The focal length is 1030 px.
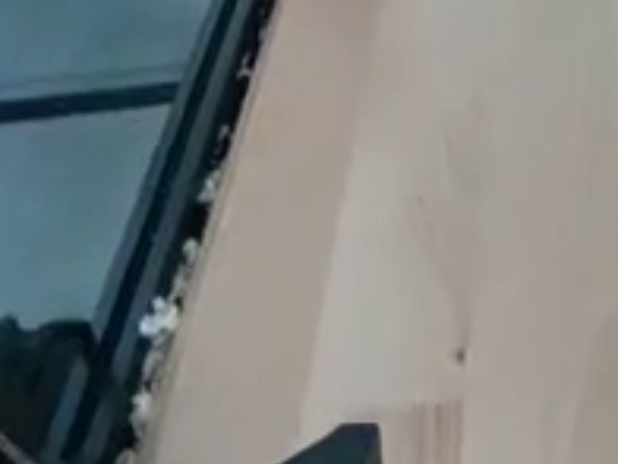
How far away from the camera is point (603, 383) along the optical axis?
0.892 feet

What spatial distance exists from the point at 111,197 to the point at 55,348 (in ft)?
4.556

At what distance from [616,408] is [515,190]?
0.094m

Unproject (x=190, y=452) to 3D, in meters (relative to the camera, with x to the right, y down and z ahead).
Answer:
(-0.032, 0.063, 0.302)

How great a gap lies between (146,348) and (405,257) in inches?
3.36

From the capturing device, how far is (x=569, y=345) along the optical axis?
0.285 meters

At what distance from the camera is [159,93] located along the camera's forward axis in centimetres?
185.2

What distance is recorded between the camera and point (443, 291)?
0.315m

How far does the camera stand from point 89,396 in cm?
32.4

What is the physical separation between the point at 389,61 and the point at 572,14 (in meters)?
0.073

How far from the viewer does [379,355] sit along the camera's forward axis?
0.305 metres

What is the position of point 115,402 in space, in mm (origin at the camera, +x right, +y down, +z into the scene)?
(-56, 51, 322)

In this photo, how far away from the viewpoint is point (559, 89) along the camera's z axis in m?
0.365

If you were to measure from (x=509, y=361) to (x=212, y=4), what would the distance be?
24.7 cm

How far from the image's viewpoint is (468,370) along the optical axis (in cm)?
29.0

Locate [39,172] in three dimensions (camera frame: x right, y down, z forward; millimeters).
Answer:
(-418, -92, 1793)

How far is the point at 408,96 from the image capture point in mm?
388
